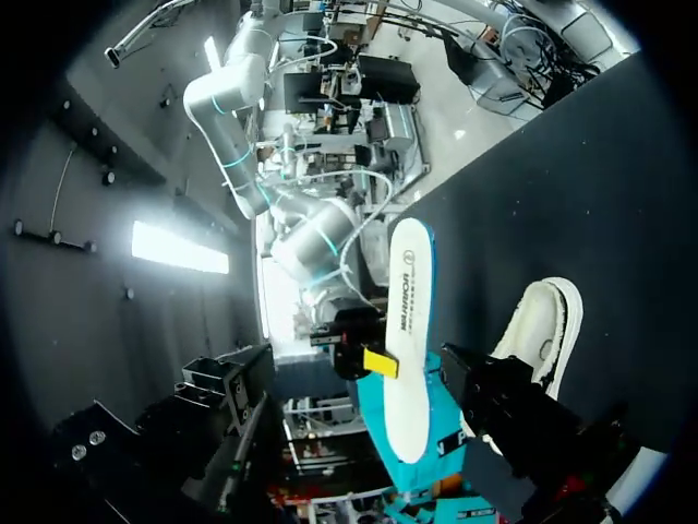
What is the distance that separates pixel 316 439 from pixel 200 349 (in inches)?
111.53

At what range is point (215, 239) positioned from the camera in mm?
4561

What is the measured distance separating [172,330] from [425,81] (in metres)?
4.054

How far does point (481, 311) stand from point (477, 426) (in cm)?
33.0

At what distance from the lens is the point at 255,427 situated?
11.720 ft

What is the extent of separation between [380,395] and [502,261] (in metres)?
0.608

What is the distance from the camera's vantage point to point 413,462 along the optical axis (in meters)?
0.167

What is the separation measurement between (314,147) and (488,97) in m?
1.783

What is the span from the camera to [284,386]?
165.9cm

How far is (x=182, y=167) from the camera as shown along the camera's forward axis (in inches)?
101.17

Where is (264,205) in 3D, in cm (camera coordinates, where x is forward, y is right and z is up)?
(62.3, -28.1, 19.2)

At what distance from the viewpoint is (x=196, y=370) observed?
0.066 m

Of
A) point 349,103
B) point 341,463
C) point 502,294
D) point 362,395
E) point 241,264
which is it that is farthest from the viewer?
point 241,264

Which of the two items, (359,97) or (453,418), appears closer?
(453,418)

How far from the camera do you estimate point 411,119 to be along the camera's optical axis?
1.749 meters

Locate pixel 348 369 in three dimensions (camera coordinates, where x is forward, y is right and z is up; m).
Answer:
(0.310, -0.016, -0.142)

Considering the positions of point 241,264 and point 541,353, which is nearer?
point 541,353

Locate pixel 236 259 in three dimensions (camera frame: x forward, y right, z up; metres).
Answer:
(5.774, -3.439, 0.316)

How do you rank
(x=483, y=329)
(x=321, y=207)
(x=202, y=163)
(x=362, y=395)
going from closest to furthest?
1. (x=483, y=329)
2. (x=321, y=207)
3. (x=362, y=395)
4. (x=202, y=163)

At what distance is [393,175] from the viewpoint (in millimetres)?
2328

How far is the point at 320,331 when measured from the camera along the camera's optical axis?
0.276 metres

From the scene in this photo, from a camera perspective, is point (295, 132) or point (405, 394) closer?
point (405, 394)

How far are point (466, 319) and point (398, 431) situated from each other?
265mm
